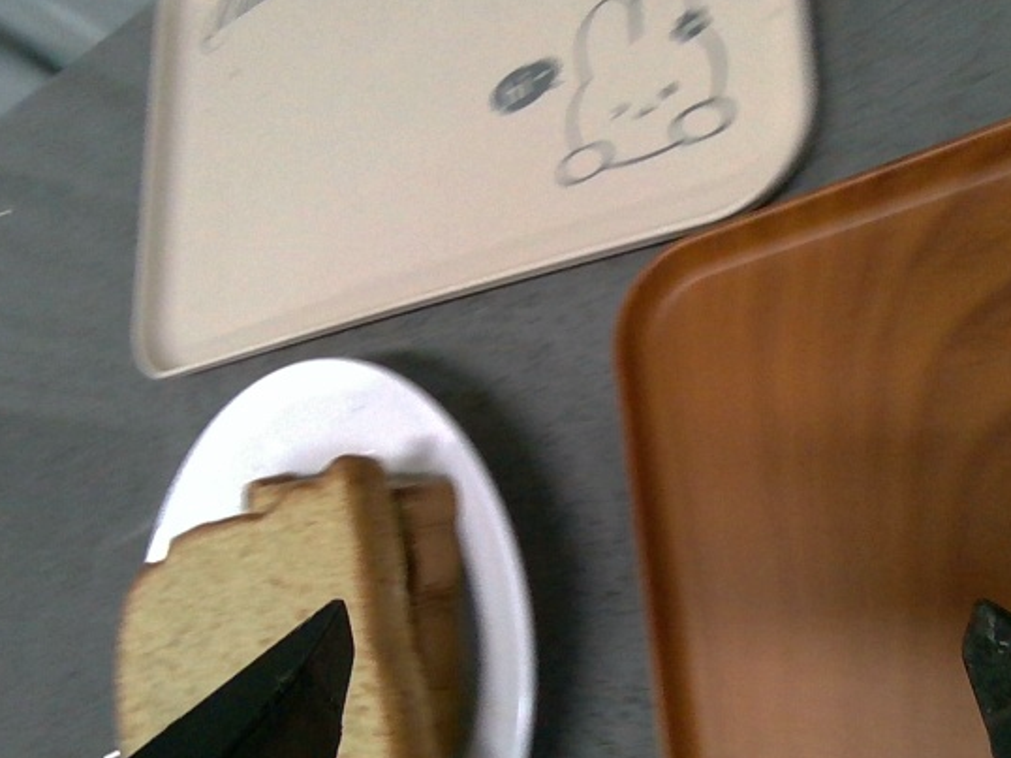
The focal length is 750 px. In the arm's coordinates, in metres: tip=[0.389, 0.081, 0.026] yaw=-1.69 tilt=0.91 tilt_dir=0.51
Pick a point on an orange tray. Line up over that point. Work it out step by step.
Orange tray: pixel (902, 380)
Going straight down, the gripper lands at: (890, 603)
Offset right in the image ≈ 0.006 m
Offset up in the image ≈ 0.061 m
Image right, in the arm's axes = (cos(yaw), sin(yaw)) = (cos(-1.69), sin(-1.69)) = (-0.119, -0.993)
Image up, in the arm's axes = (-sin(yaw), cos(yaw)) = (0.993, -0.119)
Move = offset right × image right + offset up × image up = 0.006 × (-0.119, -0.993) + 0.061 × (0.993, -0.119) = (0.060, -0.013) m
Target = tip + move = (0.389, 0.081) + (0.060, -0.013) = (0.449, 0.068) m
Distance to move = √(0.060² + (-0.013)²) = 0.061 m
Lined up already (within 0.02 m)? 0.061 ≥ 0.02, so no
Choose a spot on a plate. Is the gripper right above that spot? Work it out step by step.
Plate: pixel (312, 412)
Going straight down, the gripper lands at: (890, 603)
Offset right in the image ≈ -0.207 m
Offset up in the image ≈ 0.069 m
Image right, in the arm's axes = (cos(yaw), sin(yaw)) = (cos(-1.69), sin(-1.69)) = (-0.119, -0.993)
Image up, in the arm's axes = (-sin(yaw), cos(yaw)) = (0.993, -0.119)
Move = offset right × image right + offset up × image up = -0.207 × (-0.119, -0.993) + 0.069 × (0.993, -0.119) = (0.093, 0.197) m
Target = tip + move = (0.389, 0.081) + (0.093, 0.197) = (0.482, 0.278) m
Distance to move = √(0.093² + 0.197²) = 0.218 m
Lined up (within 0.02 m)? 0.218 ≥ 0.02, so no
